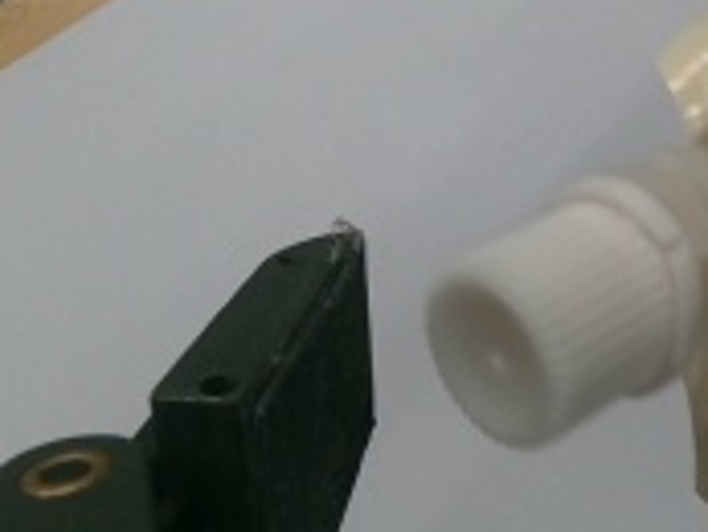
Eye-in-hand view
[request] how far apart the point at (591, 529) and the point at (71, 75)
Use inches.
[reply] About 10.9 in, straight-line.
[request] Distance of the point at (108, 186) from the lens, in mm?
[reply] The depth is 331 mm.
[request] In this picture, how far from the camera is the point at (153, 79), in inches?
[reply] The depth is 14.3 in.
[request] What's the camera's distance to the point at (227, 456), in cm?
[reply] Looks like 7.2 cm.
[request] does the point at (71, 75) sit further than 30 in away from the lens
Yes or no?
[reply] no
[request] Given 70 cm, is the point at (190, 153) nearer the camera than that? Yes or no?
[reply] yes
